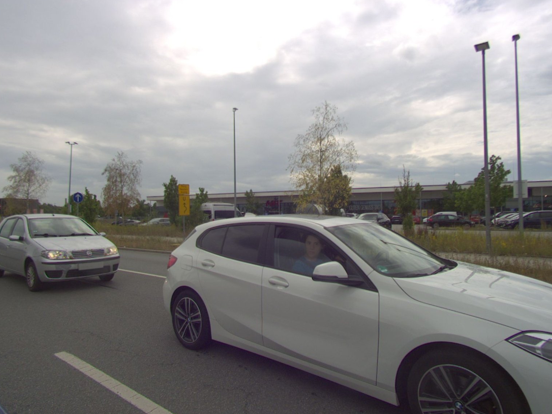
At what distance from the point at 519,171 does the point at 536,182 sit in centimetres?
4709

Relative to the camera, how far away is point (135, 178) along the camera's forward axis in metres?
29.5

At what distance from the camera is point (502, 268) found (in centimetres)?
328

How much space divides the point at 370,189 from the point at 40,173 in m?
50.2

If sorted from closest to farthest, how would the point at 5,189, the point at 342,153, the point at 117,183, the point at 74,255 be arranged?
the point at 74,255
the point at 342,153
the point at 117,183
the point at 5,189

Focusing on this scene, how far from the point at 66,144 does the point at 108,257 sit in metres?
42.8

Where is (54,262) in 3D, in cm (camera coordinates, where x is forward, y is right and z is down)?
(639, -401, 97)

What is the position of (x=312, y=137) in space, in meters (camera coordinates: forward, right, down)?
(19.72, 1.97, -3.66)

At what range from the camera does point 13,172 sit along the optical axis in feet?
121

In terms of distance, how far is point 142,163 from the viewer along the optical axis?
30.1 metres

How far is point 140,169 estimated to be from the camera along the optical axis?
30.3 meters

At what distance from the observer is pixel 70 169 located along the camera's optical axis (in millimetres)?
42863

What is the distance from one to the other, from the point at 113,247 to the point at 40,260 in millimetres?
1407

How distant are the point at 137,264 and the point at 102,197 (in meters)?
19.9

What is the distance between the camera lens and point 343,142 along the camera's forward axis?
1893 cm

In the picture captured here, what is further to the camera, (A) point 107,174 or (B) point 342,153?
(A) point 107,174

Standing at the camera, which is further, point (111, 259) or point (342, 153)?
point (342, 153)

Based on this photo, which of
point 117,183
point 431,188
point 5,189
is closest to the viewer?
point 117,183

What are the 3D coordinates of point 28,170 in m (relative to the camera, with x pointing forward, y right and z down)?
(36.75, -25.77, -3.69)

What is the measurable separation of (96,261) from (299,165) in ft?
42.9

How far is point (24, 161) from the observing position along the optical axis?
3713 cm

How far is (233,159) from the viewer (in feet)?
101

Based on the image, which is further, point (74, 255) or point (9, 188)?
point (9, 188)
